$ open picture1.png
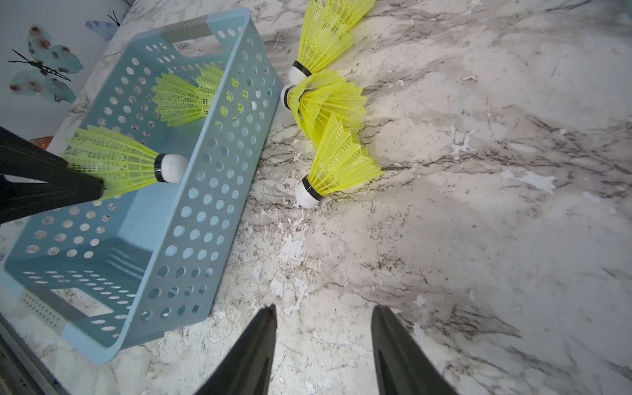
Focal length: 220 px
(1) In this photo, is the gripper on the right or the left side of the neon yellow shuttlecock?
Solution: right
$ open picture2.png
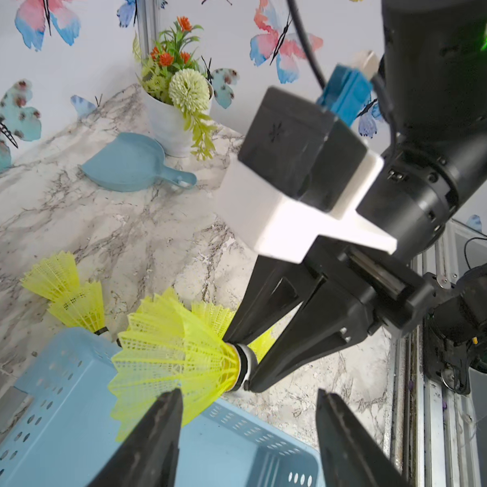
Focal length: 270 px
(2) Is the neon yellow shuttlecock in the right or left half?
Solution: left
